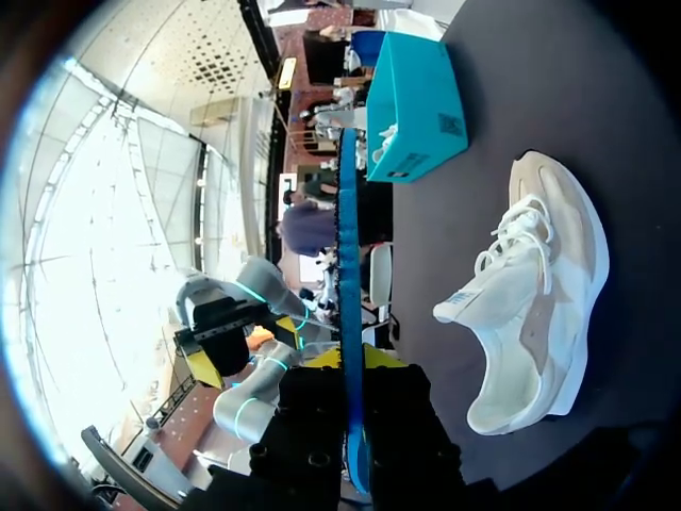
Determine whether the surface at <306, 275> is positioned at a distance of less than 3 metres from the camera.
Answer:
no
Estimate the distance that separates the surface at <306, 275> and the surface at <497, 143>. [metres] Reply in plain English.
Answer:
The direct distance between the surface at <306, 275> and the surface at <497, 143> works out to 6.881 metres.
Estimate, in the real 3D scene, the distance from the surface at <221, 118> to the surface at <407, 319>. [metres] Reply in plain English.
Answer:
The direct distance between the surface at <221, 118> and the surface at <407, 319> works out to 7.101 metres.
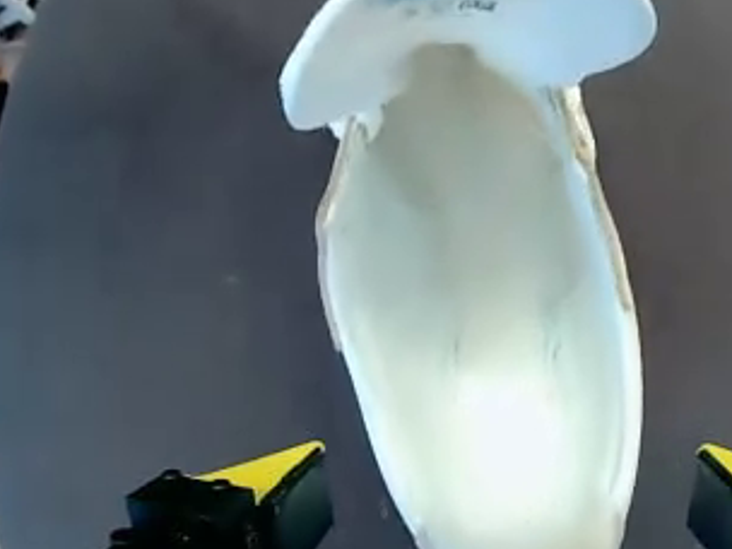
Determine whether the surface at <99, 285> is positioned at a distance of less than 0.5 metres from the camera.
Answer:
yes
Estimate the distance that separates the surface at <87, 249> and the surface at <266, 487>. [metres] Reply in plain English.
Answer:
The direct distance between the surface at <87, 249> and the surface at <266, 487> works out to 0.260 metres.
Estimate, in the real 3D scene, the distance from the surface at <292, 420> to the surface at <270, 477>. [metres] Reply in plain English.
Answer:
The direct distance between the surface at <292, 420> and the surface at <270, 477> works out to 0.150 metres.
